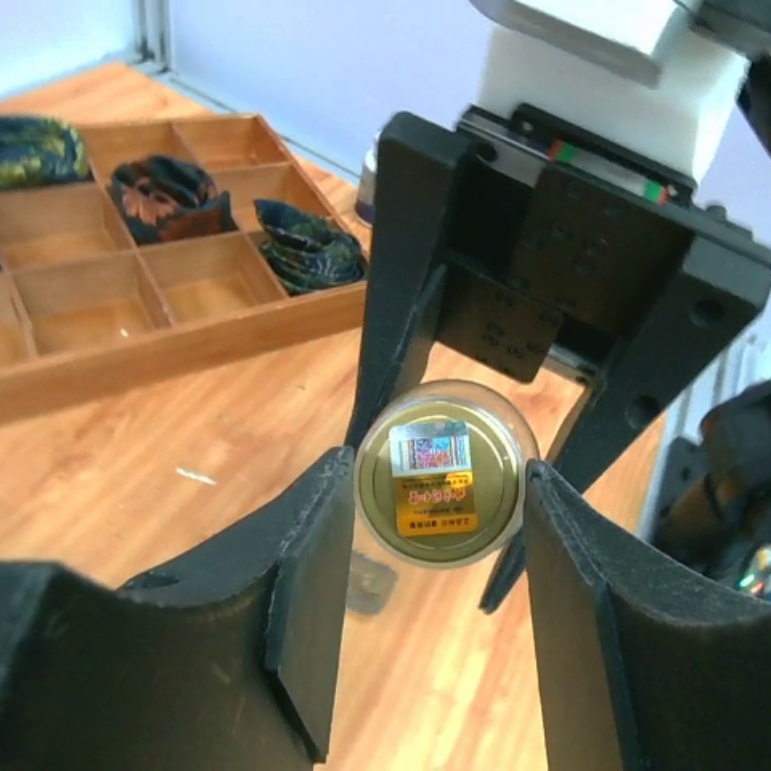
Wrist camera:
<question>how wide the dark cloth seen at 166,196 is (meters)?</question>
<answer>0.077</answer>
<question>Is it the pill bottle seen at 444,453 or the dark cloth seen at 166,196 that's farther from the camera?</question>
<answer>dark cloth</answer>
